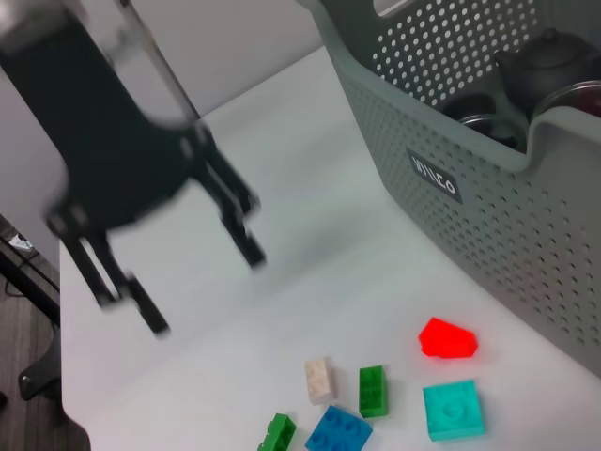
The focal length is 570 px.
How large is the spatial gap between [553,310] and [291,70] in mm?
559

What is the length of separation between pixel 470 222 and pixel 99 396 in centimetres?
33.8

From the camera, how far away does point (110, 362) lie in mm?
505

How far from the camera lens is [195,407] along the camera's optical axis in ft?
1.408

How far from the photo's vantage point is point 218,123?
0.760 metres

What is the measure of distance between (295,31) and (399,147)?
0.471 metres

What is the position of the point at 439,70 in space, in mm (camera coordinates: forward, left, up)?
(534, -125, 147)

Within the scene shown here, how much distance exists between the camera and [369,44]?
48.9 centimetres

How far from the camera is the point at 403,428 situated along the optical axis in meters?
0.350

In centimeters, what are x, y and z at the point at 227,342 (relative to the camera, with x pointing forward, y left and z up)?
(46.4, 6.4, -9.2)

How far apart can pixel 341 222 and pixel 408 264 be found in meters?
0.090

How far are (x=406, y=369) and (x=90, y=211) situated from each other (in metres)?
0.223

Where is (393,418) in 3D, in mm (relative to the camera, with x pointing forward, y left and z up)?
(357, -55, -118)

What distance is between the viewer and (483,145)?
27.0 cm

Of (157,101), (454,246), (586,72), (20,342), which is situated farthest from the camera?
(20,342)

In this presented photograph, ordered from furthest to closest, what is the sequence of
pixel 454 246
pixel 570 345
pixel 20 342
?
pixel 20 342
pixel 454 246
pixel 570 345

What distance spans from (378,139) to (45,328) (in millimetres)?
1861

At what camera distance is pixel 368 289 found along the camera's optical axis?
442mm

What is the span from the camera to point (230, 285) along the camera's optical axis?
512mm

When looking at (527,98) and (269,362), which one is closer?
(269,362)

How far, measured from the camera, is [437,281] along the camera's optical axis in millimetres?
421

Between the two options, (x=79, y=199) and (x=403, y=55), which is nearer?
(x=79, y=199)

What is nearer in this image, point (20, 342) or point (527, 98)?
point (527, 98)
